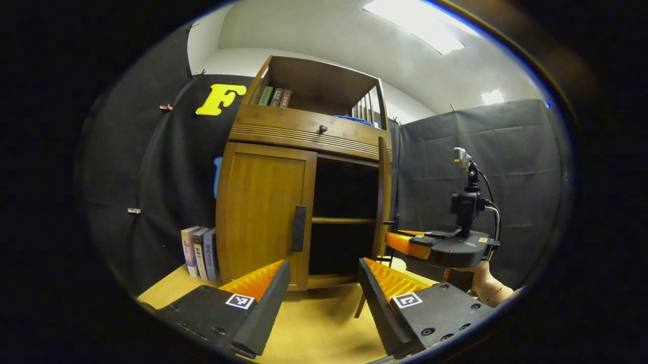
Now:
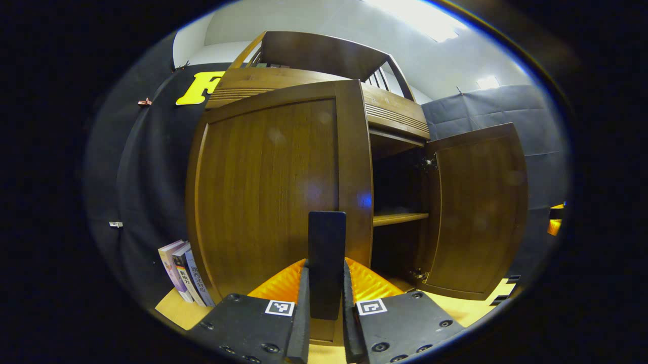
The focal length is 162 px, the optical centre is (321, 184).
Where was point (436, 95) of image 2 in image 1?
[437, 108]
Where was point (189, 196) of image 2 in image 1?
[218, 194]
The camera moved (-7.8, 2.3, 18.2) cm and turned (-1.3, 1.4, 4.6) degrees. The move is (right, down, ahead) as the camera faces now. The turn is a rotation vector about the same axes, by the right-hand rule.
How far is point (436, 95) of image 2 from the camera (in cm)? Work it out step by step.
Match in image 1: (437, 108)
Lens distortion: too large to triangulate
Depth by eye ≈ 194.7 cm
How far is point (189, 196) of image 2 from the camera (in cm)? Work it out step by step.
Match in image 1: (218, 194)
Lens distortion: too large to triangulate
Depth by eye ≈ 20.0 cm
